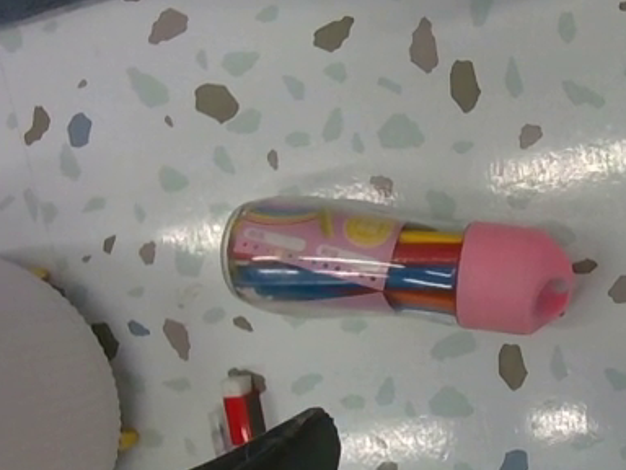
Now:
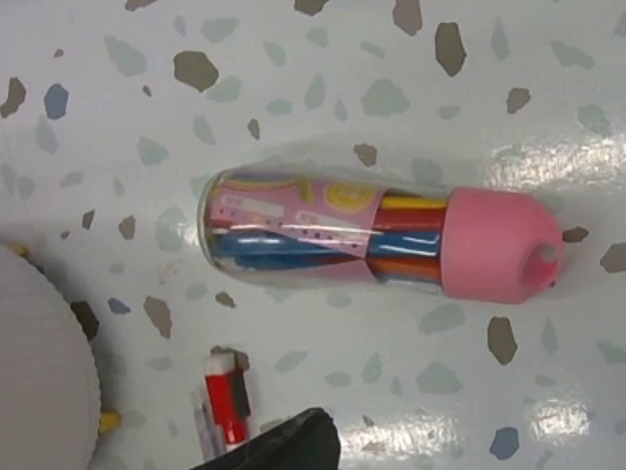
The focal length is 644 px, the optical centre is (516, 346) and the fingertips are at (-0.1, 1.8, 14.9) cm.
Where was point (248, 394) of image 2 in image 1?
[264, 415]
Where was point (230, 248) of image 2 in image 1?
[252, 279]
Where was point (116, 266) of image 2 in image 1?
[136, 290]
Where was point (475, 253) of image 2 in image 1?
[489, 286]
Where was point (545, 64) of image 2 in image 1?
[557, 102]
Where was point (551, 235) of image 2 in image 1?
[563, 269]
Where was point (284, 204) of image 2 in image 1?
[305, 238]
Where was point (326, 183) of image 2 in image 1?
[346, 217]
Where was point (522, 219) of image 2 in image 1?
[535, 253]
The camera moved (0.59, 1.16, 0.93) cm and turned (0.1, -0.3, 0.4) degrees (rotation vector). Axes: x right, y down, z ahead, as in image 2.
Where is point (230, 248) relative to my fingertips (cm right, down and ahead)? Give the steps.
Same point in image 1: (252, 279)
Lens distortion: small
Without the rotation = (252, 279) rotated by (-0.1, 0.3, -0.4) degrees = (256, 282)
Disparity in y = 282 − 248 = 34 px
Pixels from centre = 282 − 346 = -64 px
Depth = (focal length × move down − pixels from centre × move ahead) ÷ disparity = (644 × 1.16 − (-64) × 0.93) ÷ 34 = (747.04 − (-59.52)) ÷ 34 = 806.56 ÷ 34 = 23.7 cm
Right of the camera = (x − centre x) × depth ÷ focal length = (230 − 516) × 23.7 ÷ 644 = -10.5 cm
Down from the camera = (y − centre y) × depth ÷ focal length = (248 − 346) × 23.7 ÷ 644 = -3.6 cm
Offset = (right, down, depth) − fingertips = (-10.5, -3.6, 23.7) − (-0.1, 1.8, 14.9) = (-10.4, -5.4, 8.8) cm
If I closed now, would that point be between the fingertips? no
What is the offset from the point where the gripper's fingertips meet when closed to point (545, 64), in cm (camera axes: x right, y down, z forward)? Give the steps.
Same point in image 1: (557, 102)
Lens distortion: small
Without the rotation = (557, 102) rotated by (-0.1, 0.3, -0.4) degrees = (559, 103)
Disparity in y = 103 − 64 = 39 px
Pixels from centre = 103 − 346 = -243 px
Depth = (focal length × move down − pixels from centre × move ahead) ÷ disparity = (644 × 1.16 − (-243) × 0.93) ÷ 39 = (747.04 − (-225.99)) ÷ 39 = 973.03 ÷ 39 = 24.9 cm
Right of the camera = (x − centre x) × depth ÷ focal length = (545 − 516) × 24.9 ÷ 644 = 1.1 cm
Down from the camera = (y − centre y) × depth ÷ focal length = (64 − 346) × 24.9 ÷ 644 = -10.9 cm
Offset = (right, down, depth) − fingertips = (1.1, -10.9, 24.9) − (-0.1, 1.8, 14.9) = (1.2, -12.7, 10.0) cm
If I closed now, would that point be between the fingertips? no
